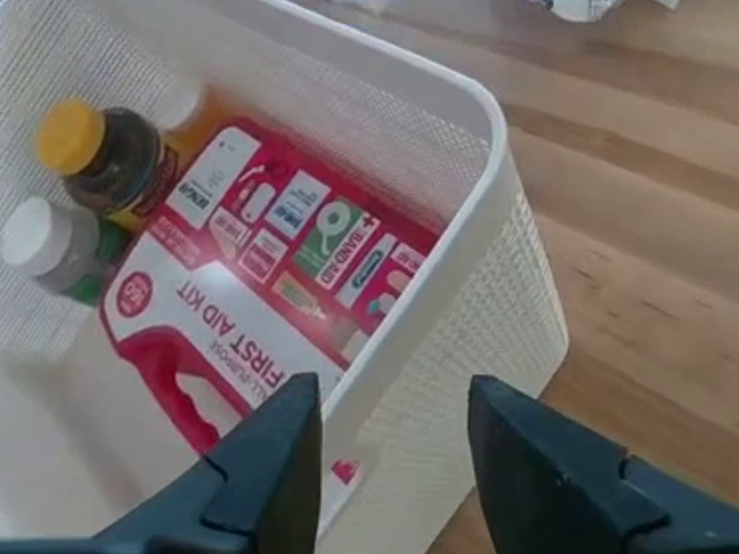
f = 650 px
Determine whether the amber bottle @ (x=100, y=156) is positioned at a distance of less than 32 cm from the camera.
no
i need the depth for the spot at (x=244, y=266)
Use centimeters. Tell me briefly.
Approximately 36.2 cm.
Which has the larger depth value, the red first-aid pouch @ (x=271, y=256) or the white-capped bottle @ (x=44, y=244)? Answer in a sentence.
My answer is the white-capped bottle.
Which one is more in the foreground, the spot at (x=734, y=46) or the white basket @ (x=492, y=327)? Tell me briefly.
the white basket @ (x=492, y=327)
